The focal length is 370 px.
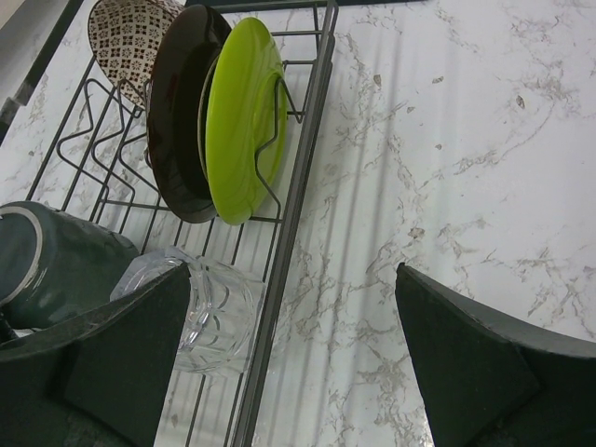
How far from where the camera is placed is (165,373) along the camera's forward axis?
0.398ft

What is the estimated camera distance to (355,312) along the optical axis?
28.8cm

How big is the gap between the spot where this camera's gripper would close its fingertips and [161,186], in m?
0.125

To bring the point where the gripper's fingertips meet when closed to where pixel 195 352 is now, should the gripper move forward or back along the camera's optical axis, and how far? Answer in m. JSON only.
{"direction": "forward", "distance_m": 0.055}

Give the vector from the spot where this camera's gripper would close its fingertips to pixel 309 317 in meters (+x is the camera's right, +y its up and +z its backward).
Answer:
(0.013, -0.054, -0.147)

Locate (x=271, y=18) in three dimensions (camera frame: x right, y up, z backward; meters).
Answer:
(-0.029, 0.242, -0.424)

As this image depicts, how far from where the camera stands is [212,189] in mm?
225

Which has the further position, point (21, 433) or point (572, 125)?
point (572, 125)

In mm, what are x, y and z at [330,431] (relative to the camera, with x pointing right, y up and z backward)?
(25, -151, -264)

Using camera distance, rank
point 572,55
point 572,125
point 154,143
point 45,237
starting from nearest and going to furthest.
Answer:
point 154,143
point 45,237
point 572,125
point 572,55

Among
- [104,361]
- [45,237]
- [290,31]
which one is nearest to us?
[104,361]

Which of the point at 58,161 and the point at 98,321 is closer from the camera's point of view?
the point at 98,321

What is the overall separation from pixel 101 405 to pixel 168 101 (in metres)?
0.178

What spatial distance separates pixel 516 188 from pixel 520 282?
7.7 cm

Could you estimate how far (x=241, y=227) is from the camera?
0.334 metres

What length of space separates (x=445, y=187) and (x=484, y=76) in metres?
0.118

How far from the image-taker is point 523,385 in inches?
2.60

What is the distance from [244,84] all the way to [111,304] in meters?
0.162

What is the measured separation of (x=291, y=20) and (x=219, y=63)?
255mm

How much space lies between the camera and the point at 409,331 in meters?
0.132

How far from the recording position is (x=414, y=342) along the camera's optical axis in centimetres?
12.6

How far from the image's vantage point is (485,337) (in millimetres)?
79

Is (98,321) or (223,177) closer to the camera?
(98,321)

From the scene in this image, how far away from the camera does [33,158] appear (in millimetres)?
439

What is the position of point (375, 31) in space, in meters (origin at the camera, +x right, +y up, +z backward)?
(0.083, 0.203, -0.381)

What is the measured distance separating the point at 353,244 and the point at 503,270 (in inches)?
4.53

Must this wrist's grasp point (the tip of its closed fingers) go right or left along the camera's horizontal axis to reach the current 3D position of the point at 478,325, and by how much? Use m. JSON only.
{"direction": "right", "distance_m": 0.044}
